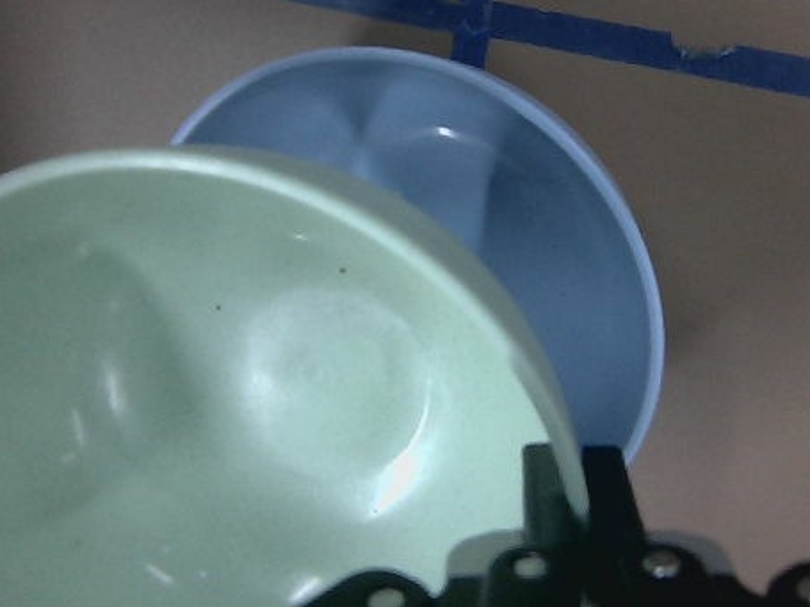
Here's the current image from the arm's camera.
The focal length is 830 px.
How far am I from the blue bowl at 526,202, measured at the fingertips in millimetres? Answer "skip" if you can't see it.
91
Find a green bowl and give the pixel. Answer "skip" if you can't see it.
243,396
